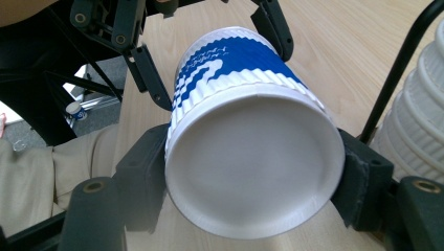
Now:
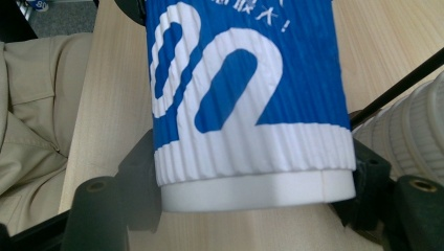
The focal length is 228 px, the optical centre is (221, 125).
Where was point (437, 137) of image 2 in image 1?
[425, 128]
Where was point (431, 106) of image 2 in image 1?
[410, 103]
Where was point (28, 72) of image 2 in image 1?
[70, 165]
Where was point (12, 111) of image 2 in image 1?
[56, 202]
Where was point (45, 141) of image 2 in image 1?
hidden
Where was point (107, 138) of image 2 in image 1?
hidden
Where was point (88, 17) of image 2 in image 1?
[118, 115]
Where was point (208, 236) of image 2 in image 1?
out of view
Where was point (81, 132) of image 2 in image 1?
hidden
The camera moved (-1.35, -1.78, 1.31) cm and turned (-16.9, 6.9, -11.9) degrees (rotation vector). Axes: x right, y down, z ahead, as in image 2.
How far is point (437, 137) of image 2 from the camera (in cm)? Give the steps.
In image 1: (425, 128)
Lens distortion: small
With the camera's turn undone = (425, 128) rotated by (16.9, -6.9, 11.9) degrees = (385, 99)
Disparity in x = 385 − 437 = -52 px
Pixels from centre = 385 − 221 = 164 px
Depth = (focal length × move right − pixels from centre × move ahead) ÷ disparity = (228 × (-1.35) − 164 × 1.31) ÷ (-52) = (-307.8 − 214.84) ÷ (-52) = -522.64 ÷ (-52) = 10.1 cm
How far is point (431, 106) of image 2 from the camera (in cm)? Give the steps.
In image 1: (410, 103)
Lens distortion: small
With the camera's turn undone = (410, 103) rotated by (16.9, -6.9, 11.9) degrees = (382, 73)
Disparity in x = 382 − 431 = -49 px
Pixels from centre = 382 − 221 = 161 px
Depth = (focal length × move right − pixels from centre × move ahead) ÷ disparity = (228 × (-1.35) − 161 × 1.31) ÷ (-49) = (-307.8 − 210.91) ÷ (-49) = -518.71 ÷ (-49) = 10.6 cm
